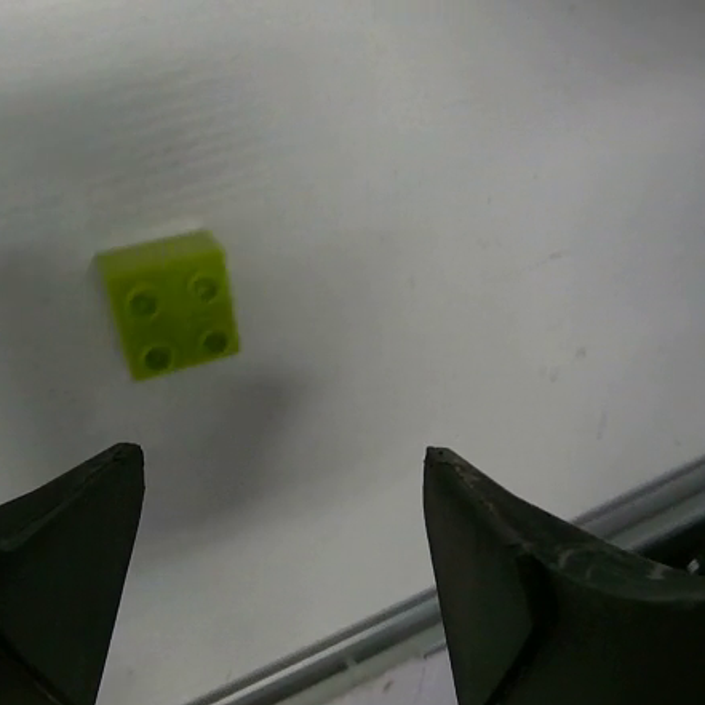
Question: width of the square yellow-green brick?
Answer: 1.2 inches

